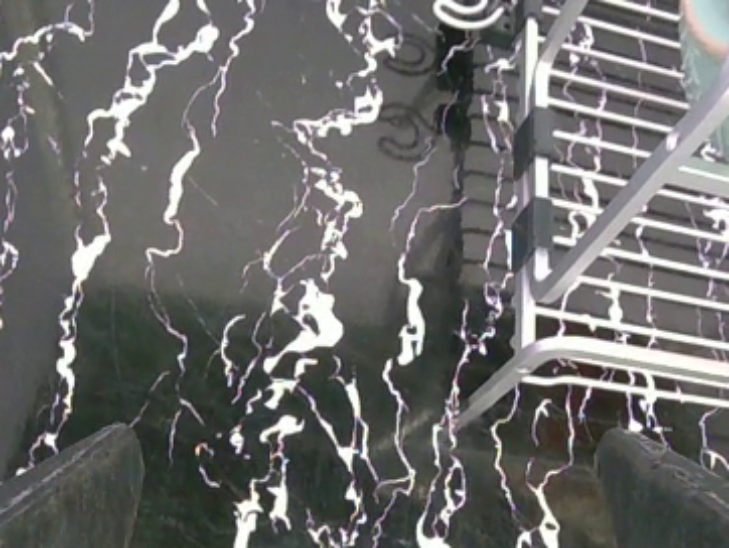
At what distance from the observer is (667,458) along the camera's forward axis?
12.0 centimetres

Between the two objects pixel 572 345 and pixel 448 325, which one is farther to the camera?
pixel 448 325

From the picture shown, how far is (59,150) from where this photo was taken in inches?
17.34

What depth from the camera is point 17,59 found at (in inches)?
18.08

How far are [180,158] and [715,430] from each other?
0.35 metres

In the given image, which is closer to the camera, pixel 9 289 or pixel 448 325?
pixel 9 289

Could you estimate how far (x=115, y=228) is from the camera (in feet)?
1.40

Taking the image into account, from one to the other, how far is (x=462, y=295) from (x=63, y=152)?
0.772 feet

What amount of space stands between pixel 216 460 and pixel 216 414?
0.078ft

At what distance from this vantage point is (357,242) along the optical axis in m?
0.46

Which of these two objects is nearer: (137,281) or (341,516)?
(341,516)

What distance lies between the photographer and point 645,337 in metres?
0.47

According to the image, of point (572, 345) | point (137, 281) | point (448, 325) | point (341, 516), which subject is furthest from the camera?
point (448, 325)

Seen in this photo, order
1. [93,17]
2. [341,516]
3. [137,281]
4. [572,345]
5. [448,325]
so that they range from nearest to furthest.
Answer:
[572,345] → [341,516] → [137,281] → [448,325] → [93,17]

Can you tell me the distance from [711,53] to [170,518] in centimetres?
30.0

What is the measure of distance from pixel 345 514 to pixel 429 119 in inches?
10.00

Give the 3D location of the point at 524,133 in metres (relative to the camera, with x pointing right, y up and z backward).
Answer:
(0.085, 0.073, -0.422)

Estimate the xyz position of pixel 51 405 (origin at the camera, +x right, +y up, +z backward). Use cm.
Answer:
(-15.2, -6.4, -37.9)

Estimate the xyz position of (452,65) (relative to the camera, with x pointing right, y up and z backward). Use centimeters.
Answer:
(5.8, 13.6, -53.1)

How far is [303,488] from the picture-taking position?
387 millimetres

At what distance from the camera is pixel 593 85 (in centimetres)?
54.9

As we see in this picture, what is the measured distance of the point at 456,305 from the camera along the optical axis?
0.45m

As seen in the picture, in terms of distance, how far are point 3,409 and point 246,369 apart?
0.12 meters
